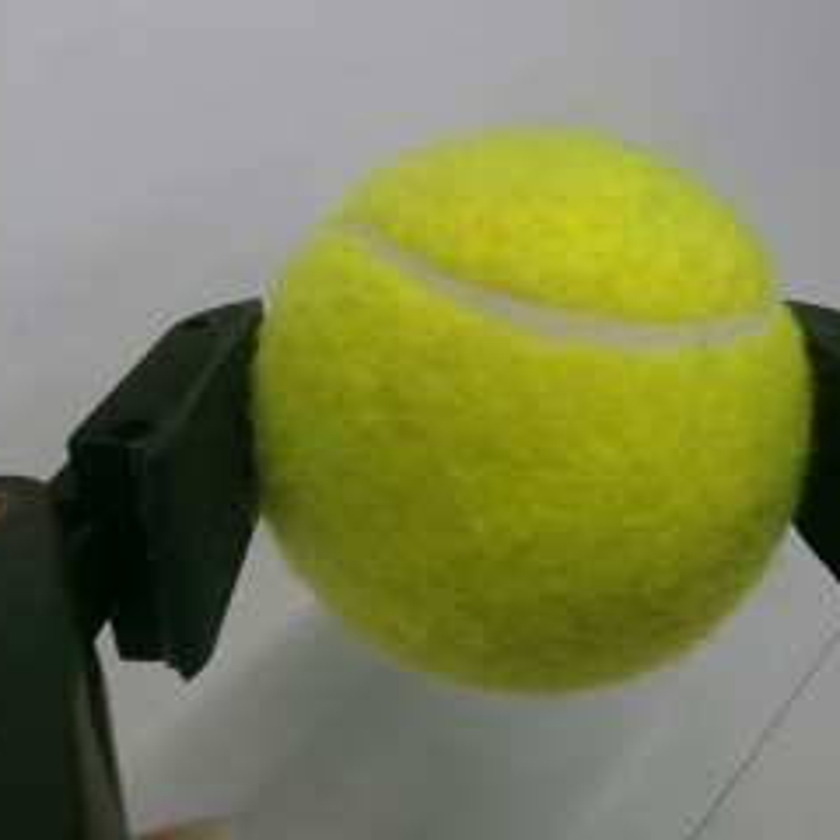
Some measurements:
Q1. Tell me how wide the ball at pixel <533, 411> is. Round it.
A1. 7 cm

